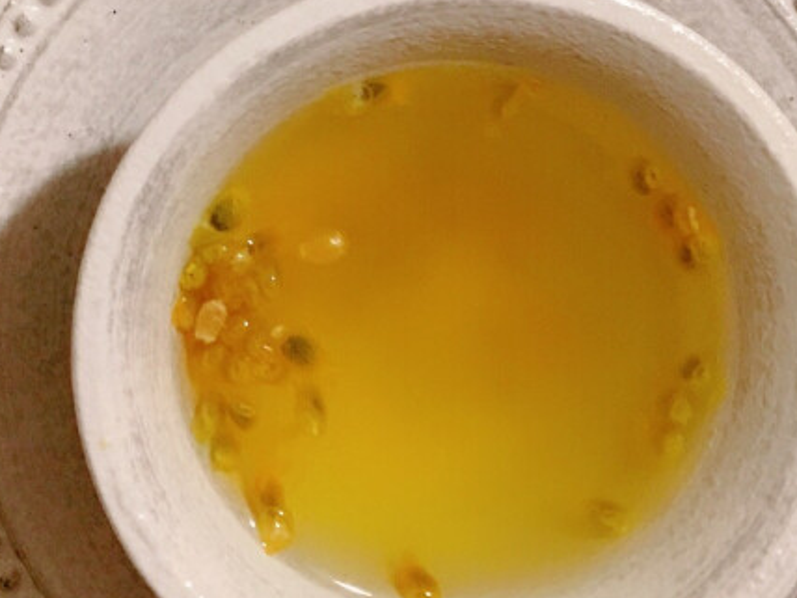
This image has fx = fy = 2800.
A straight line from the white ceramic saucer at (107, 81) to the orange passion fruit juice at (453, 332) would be 0.062 metres long.
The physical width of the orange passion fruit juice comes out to 0.074 metres.
